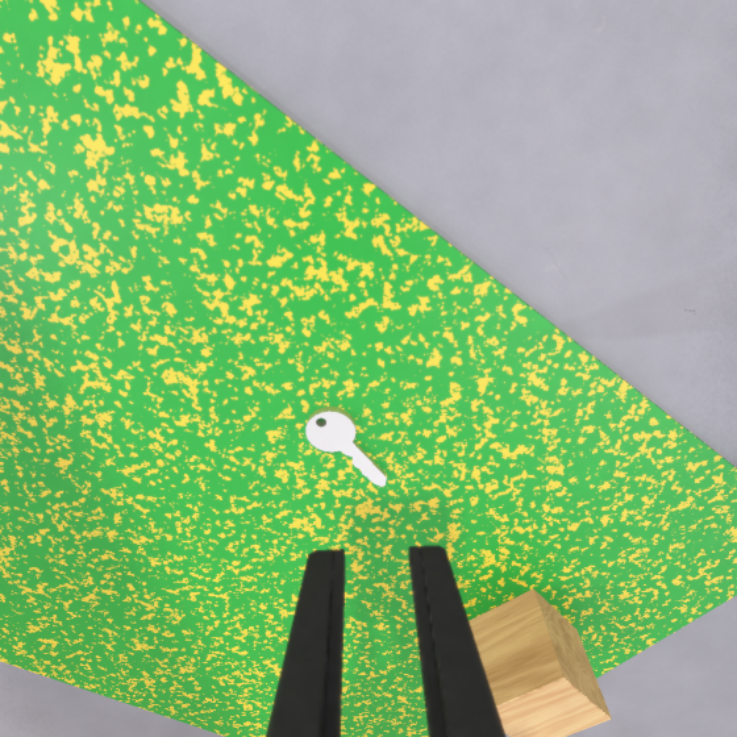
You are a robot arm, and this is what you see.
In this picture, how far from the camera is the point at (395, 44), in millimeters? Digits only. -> 132
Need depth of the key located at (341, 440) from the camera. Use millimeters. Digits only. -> 188
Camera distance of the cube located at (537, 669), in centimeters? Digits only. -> 21
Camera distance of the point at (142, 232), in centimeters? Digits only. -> 15
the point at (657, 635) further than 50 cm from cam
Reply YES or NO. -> NO
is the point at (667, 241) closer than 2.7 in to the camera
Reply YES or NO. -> NO
